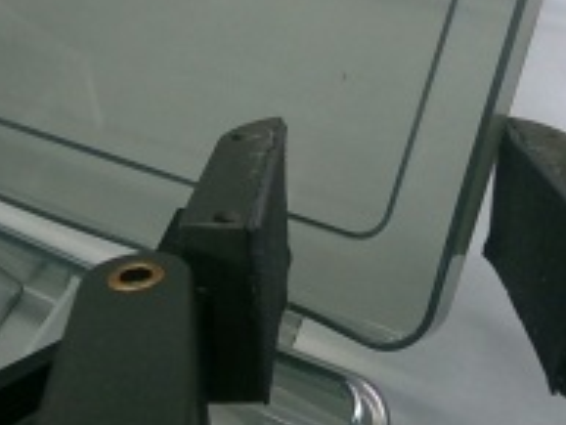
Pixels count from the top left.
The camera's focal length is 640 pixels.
In this image, the depth of the surface at [306, 183] is roughly 14 centimeters.
The range from the camera to the surface at [564, 224] is 8 centimeters.
The vector from the surface at [306, 183] to the surface at [21, 268] has a length of 7 centimeters.
